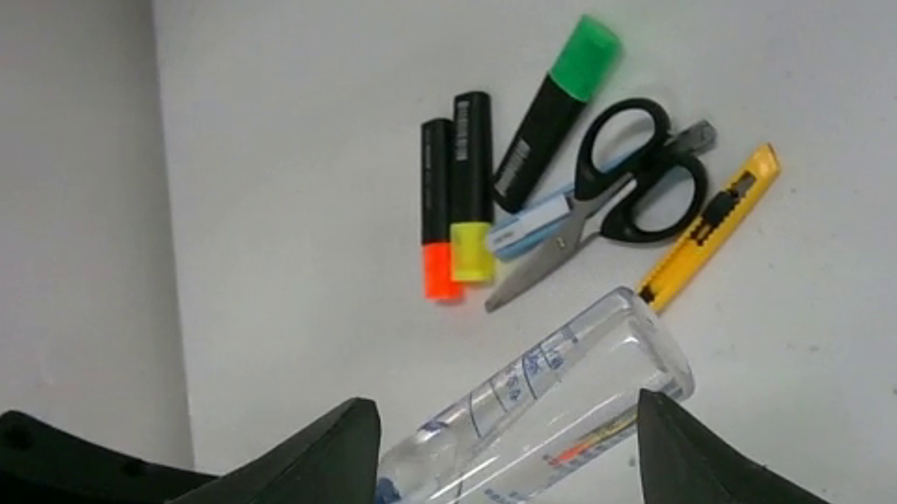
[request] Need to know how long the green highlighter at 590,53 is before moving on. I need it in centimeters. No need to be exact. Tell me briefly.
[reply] Best guess, 10 centimeters.
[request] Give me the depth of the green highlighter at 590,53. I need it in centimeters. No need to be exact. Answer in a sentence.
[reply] The depth is 34 centimeters.
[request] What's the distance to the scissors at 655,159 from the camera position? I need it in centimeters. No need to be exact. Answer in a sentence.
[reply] That's 32 centimeters.
